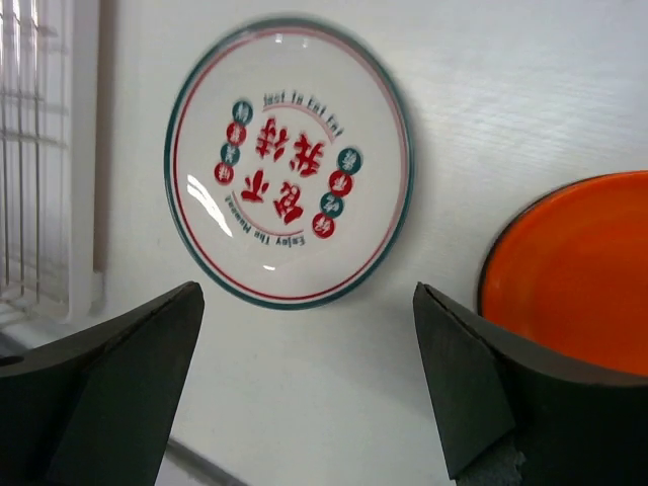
Q1. Camera view: the orange plate at pixel column 577, row 268 left or right of the gripper?
A1. right

Q2. What's the forward offset of the orange plate at pixel column 577, row 268 from the fingertips along the tool axis?
A2. 5.5 centimeters

